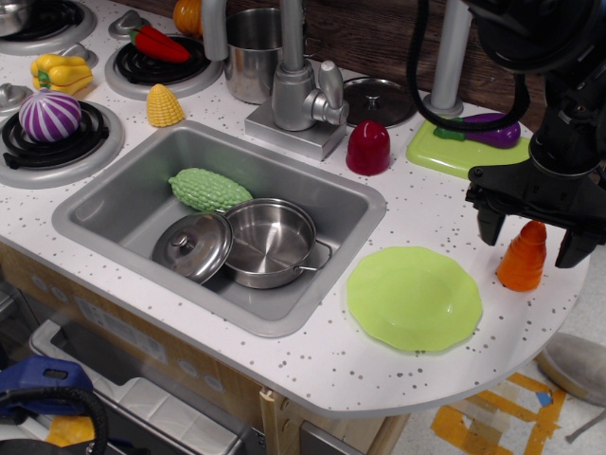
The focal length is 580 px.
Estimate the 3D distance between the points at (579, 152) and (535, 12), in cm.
13.7
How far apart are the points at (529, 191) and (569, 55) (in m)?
0.159
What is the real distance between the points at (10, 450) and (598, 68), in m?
0.312
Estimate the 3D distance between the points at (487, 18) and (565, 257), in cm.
24.1
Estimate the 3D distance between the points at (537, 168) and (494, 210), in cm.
5.3
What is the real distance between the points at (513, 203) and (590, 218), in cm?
4.8
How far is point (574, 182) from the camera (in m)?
0.342
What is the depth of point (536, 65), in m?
0.225
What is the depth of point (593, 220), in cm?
37.1
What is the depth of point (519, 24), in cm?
20.3
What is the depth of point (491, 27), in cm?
23.1
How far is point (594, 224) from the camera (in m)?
0.373
